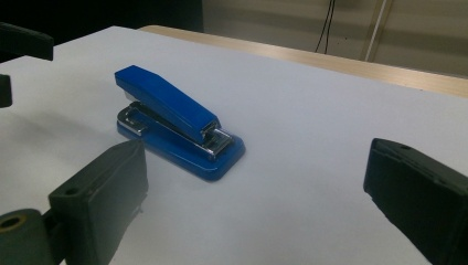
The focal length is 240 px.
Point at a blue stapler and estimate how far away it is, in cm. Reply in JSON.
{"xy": [165, 118], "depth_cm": 21.6}
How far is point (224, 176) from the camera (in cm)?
19.5
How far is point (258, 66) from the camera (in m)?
0.34
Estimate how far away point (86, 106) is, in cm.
28.7
